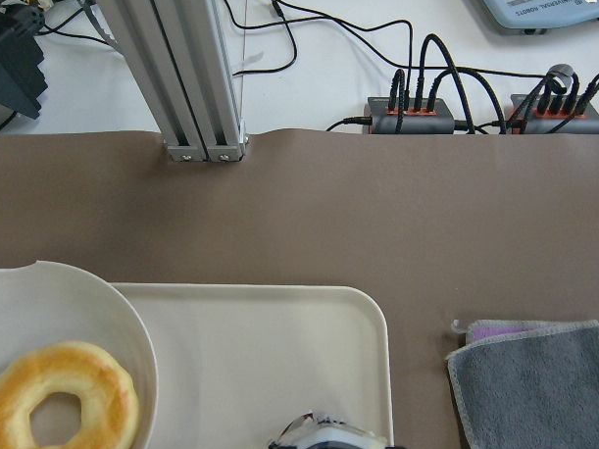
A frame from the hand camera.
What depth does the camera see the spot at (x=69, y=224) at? 38.9 centimeters.
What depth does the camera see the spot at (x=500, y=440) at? 32.2 centimeters.
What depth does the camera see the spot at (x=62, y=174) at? 40.7 centimeters.
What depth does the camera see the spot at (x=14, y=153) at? 41.4 centimeters.
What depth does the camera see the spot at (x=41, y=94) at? 56.6 centimeters.
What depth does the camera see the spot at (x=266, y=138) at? 42.0 centimeters.
